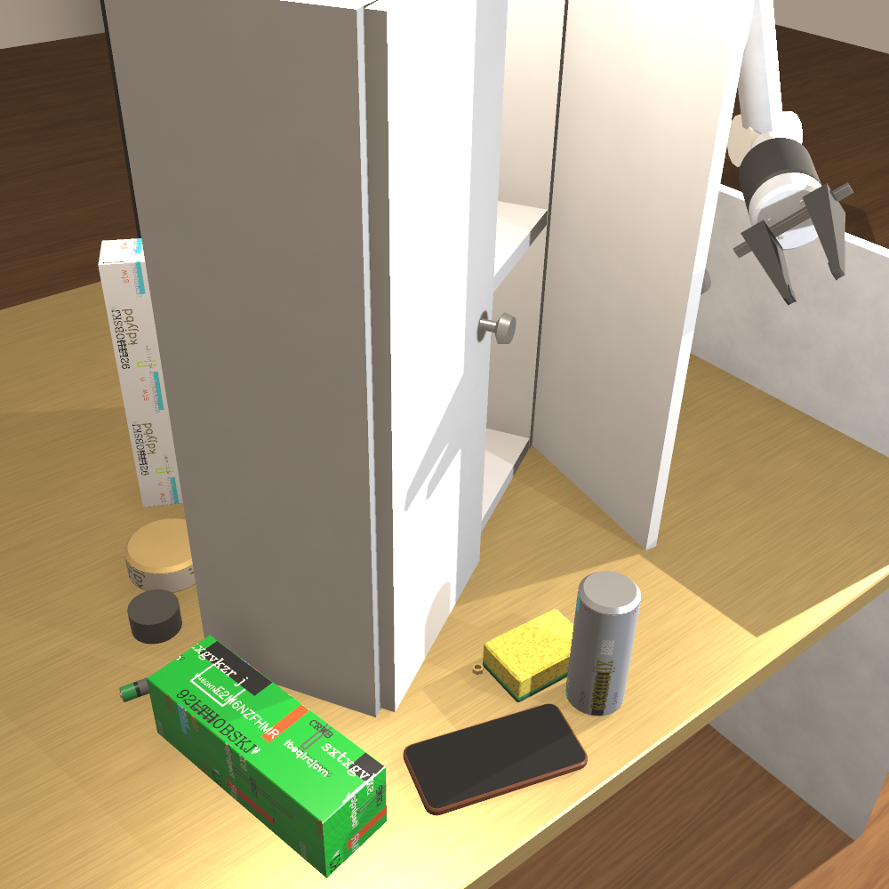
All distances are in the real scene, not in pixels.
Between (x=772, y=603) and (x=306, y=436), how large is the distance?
54.8 cm

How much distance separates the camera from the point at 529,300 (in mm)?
1179

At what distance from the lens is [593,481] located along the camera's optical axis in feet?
3.919

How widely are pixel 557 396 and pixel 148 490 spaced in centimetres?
47.0

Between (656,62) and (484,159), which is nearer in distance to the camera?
(484,159)

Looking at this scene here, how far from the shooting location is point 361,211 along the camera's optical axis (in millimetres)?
673

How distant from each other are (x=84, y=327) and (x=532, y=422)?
677 millimetres

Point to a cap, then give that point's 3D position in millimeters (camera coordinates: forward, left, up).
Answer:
(155,616), at (1013, 275, -164)

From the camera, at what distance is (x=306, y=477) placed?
0.821m

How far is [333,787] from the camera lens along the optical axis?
0.807 metres

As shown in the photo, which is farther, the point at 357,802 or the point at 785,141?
the point at 785,141

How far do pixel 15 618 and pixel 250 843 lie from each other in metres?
0.362

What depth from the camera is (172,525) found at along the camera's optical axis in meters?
1.108

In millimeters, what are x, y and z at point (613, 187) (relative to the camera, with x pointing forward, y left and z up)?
(1016, -162, 246)

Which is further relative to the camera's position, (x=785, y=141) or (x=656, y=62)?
(x=785, y=141)

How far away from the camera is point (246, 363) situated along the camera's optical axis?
30.68 inches

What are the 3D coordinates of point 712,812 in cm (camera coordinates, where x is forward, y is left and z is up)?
(161.2, -40.6, -55.8)

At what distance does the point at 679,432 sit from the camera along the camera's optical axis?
4.358 ft
